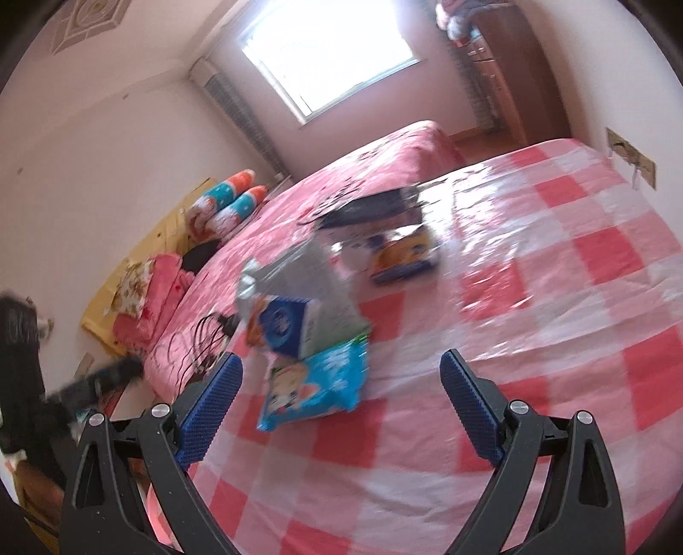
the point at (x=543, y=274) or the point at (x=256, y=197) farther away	The point at (x=256, y=197)
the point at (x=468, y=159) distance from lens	1.66 meters
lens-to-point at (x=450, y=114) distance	1.88 meters
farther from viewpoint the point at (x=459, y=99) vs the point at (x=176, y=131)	The point at (x=176, y=131)
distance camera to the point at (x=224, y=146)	2.52 meters
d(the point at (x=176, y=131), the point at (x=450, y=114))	2.76 meters
